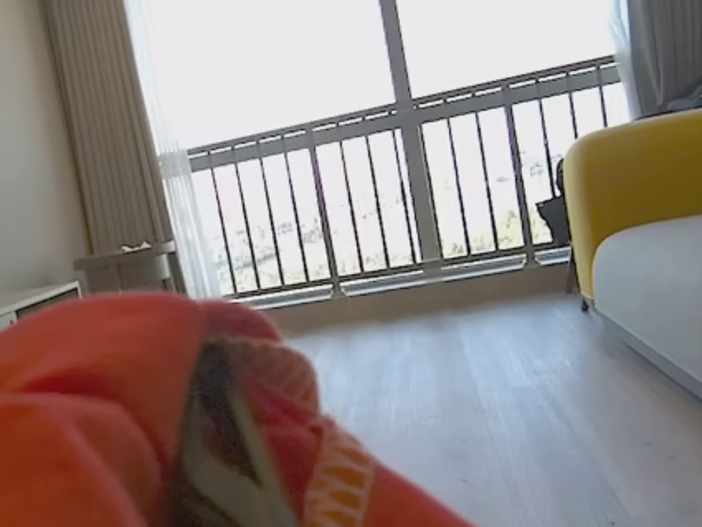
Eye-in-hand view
Q: In this picture, how far from the camera is the yellow sofa at (684,131)?
A: approximately 2.65 m
Q: Which sits further from the lens, the point at (645,474) or the point at (225,273)?
A: the point at (225,273)
Q: How far is the point at (565,352) from me, looking through this camera?
A: approximately 2.71 m
Q: Identify the one closer to the camera: the point at (550,385) or the point at (531,180).
A: the point at (550,385)
Q: Checking: how far is the point at (192,147) from my camera right now?
A: approximately 3.65 m
Q: Length of the straight line joining the point at (225,273) and the yellow sofa at (684,131)?
A: approximately 1.93 m
Q: Please tell me the depth of the point at (478,301) as seen from the camera.
A: approximately 3.64 m
Q: What's the distance between the point at (192,147) and the point at (645,474)?
A: approximately 2.45 m
